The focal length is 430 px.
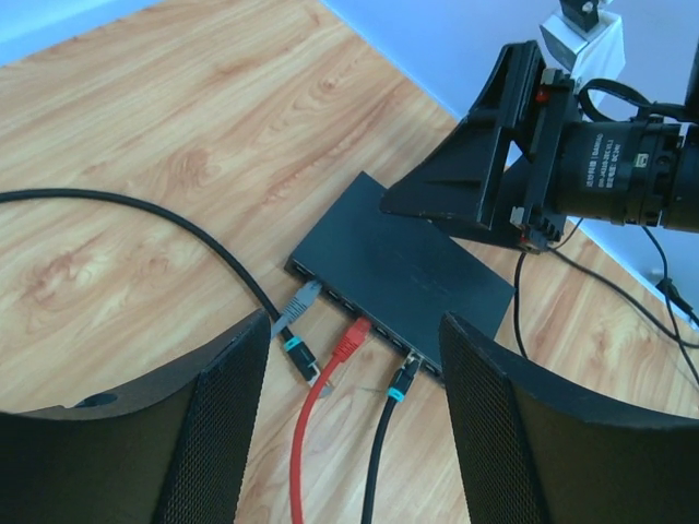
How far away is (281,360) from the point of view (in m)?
0.288

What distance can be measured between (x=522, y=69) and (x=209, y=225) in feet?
0.737

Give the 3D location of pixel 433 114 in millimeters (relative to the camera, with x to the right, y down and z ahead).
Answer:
(78, -154, 434)

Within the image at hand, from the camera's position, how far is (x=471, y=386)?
0.109 m

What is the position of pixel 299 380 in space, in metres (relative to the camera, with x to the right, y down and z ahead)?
(-0.038, 0.078, 0.287)

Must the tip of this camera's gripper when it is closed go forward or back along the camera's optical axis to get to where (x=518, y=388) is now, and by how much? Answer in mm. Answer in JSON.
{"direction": "back", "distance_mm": 66}

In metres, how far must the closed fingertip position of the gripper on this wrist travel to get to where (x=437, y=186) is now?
0.138

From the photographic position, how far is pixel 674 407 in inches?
15.23

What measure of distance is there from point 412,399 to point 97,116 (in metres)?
0.310

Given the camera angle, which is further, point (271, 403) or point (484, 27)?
point (484, 27)

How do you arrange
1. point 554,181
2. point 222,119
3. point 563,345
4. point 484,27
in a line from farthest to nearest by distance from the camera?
1. point 484,27
2. point 563,345
3. point 222,119
4. point 554,181

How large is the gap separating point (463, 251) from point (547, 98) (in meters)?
0.135

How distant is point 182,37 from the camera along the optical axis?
1.199 ft

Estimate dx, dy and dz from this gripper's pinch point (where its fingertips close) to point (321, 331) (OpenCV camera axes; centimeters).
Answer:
(-2.4, 2.7, 15.6)

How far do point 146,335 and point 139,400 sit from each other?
0.216m

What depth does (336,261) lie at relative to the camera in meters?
0.303

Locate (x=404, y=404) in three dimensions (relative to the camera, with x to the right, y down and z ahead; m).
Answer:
(0.034, 0.100, 0.305)

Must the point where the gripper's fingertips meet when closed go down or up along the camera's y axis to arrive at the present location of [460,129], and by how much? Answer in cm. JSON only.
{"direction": "up", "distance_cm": 10.0}

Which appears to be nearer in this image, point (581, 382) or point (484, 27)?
point (581, 382)

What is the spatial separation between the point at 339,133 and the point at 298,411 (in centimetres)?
23.8

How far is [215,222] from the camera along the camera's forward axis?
310 mm

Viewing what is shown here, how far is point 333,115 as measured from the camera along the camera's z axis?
38.9 cm

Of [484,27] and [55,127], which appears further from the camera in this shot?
[484,27]

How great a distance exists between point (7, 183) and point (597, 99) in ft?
1.250

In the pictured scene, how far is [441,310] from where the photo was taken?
1.036 feet

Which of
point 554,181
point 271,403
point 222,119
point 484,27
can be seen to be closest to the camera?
point 554,181

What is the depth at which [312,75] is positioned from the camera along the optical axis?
0.398 meters
